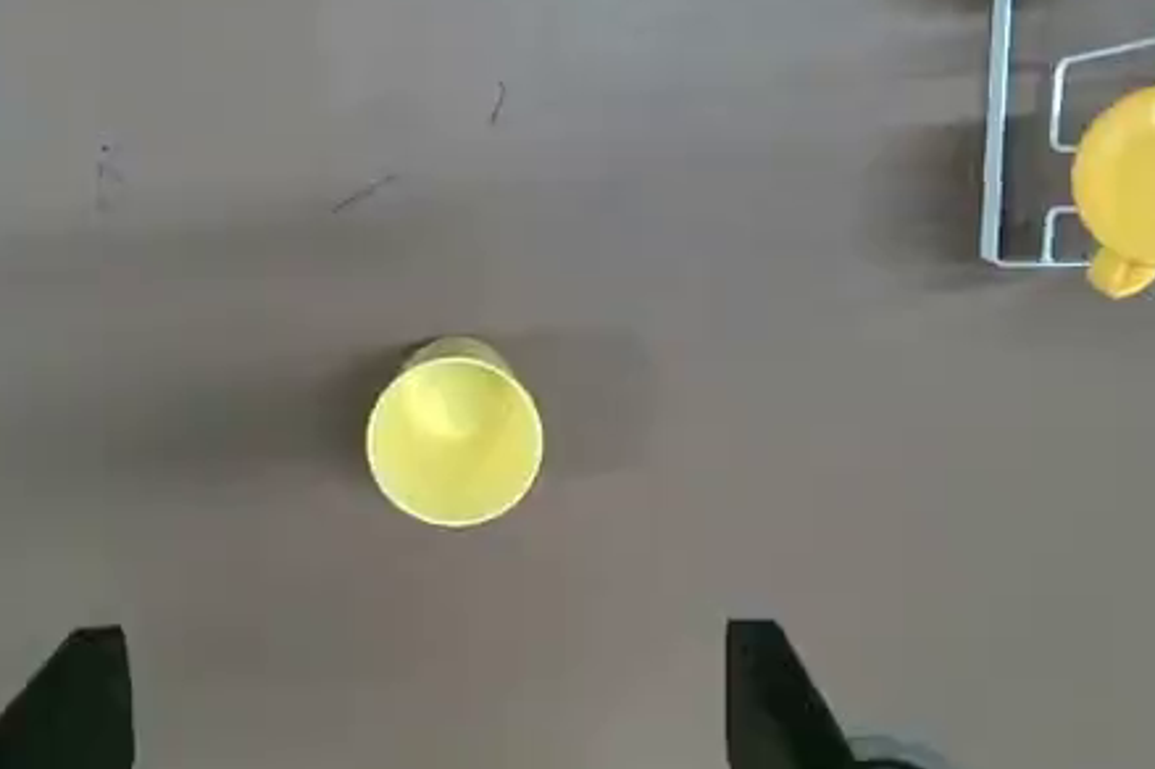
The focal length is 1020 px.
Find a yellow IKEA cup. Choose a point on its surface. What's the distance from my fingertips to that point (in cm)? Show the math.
Where the fingertips would meet: at (436, 628), depth ≈ 15.6 cm
Yellow IKEA cup: at (456, 425), depth ≈ 47.2 cm
Ahead = object depth − fingertip depth = 47.2 − 15.6 = 31.6 cm
Right of the fingertips ≈ -0.8 cm
Down from the fingertips ≈ 1.7 cm
Total distance = √(ahead² + right² + down²) = √(31.6² + (-0.8)² + 1.7²) = 31.7 cm
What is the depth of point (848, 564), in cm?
54.1
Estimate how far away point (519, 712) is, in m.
0.554
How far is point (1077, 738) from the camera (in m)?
0.561
